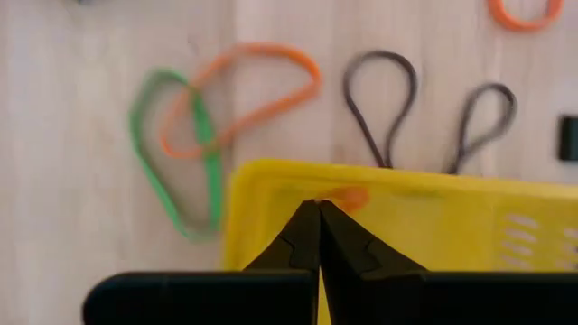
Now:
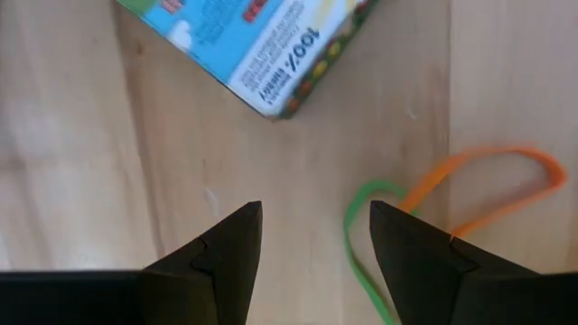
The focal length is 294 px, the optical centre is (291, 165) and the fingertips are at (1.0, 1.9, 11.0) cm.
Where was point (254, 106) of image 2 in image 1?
out of view
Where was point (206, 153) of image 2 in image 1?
out of view
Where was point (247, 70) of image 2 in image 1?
out of view
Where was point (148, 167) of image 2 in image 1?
out of view
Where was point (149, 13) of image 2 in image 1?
out of view
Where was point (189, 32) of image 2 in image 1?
out of view
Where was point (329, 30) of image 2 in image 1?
out of view
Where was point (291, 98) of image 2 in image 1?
out of view
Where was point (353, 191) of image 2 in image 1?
[142, 77]
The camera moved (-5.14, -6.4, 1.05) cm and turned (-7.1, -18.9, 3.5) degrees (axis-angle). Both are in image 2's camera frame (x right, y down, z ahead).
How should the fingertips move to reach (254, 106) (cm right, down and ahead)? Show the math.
In image 1: out of view, so can't triangulate
Depth ≈ 9.8 cm
Right of the camera = (x - centre x) × depth / focal length = (254 - 291) × 9.8 / 294 = -1.2 cm
Down from the camera = (y - centre y) × depth / focal length = (106 - 165) × 9.8 / 294 = -2.0 cm
From the fingertips = (right, down, depth) - fingertips = (-1.2, -2.0, 9.8) - (1.0, 1.9, 11.0) = (-2.2, -3.9, -1.2) cm
Between the fingers? no
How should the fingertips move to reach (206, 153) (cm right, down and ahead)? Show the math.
In image 1: out of view, so can't triangulate
Depth ≈ 13.4 cm
Right of the camera = (x - centre x) × depth / focal length = (206 - 291) × 13.4 / 294 = -3.9 cm
Down from the camera = (y - centre y) × depth / focal length = (153 - 165) × 13.4 / 294 = -0.5 cm
From the fingertips = (right, down, depth) - fingertips = (-3.9, -0.5, 13.4) - (1.0, 1.9, 11.0) = (-4.9, -2.4, 2.4) cm
Between the fingers? no
